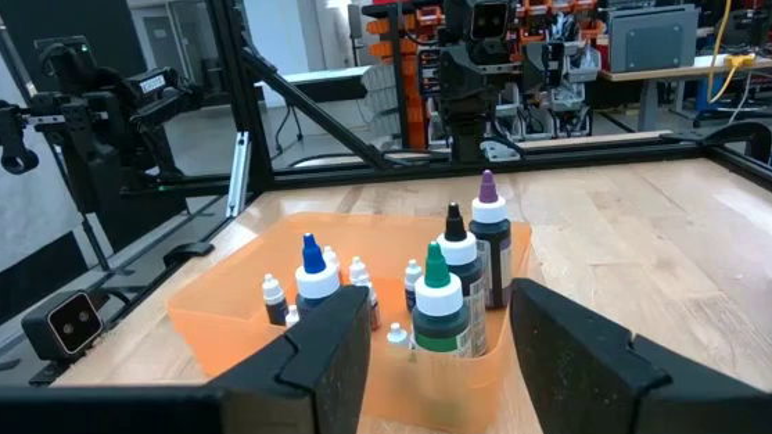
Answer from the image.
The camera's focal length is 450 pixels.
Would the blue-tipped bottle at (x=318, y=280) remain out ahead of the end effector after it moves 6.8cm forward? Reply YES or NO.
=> YES
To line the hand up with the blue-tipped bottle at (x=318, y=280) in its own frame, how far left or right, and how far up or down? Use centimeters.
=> To line the gripper up with the blue-tipped bottle at (x=318, y=280) in its own frame, it should move 6.3cm to the left and 8.7cm down.
